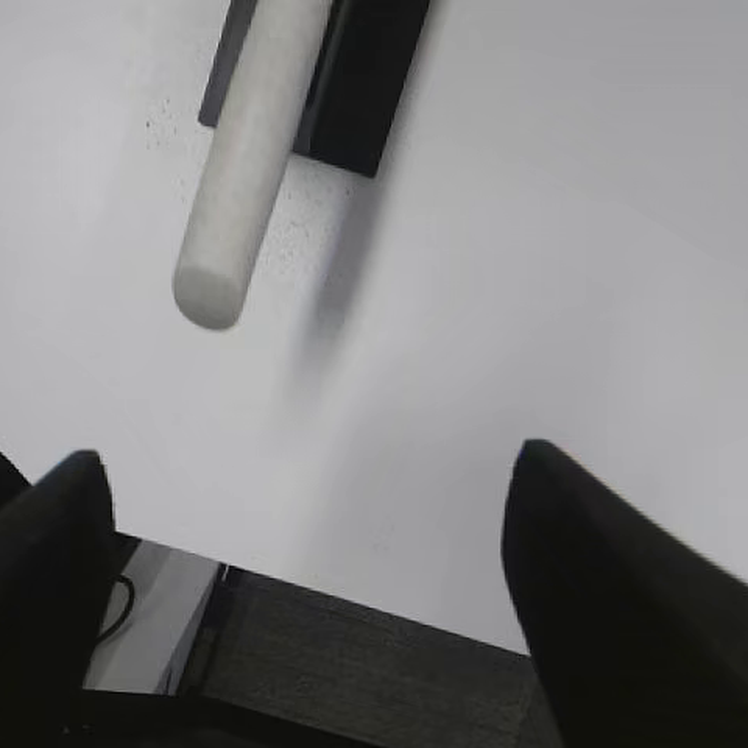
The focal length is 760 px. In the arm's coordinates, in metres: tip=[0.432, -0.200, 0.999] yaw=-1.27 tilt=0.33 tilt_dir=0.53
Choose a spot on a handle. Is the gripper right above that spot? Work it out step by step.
Handle: pixel (273, 77)
Spot straight below the gripper: (342, 348)
Offset right in the image ≈ -0.014 m
Offset up in the image ≈ 0.083 m
Image right, in the arm's axes = (cos(yaw), sin(yaw)) = (cos(-1.27), sin(-1.27)) = (0.296, -0.955)
Image up, in the arm's axes = (-sin(yaw), cos(yaw)) = (0.955, 0.296)
Move = offset right × image right + offset up × image up = -0.014 × (0.296, -0.955) + 0.083 × (0.955, 0.296) = (0.075, 0.038) m
Target = tip + move = (0.432, -0.200) + (0.075, 0.038) = (0.507, -0.162) m
Distance to move = √(0.075² + 0.038²) = 0.084 m
Lined up (within 0.02 m)? 0.084 ≥ 0.02, so no
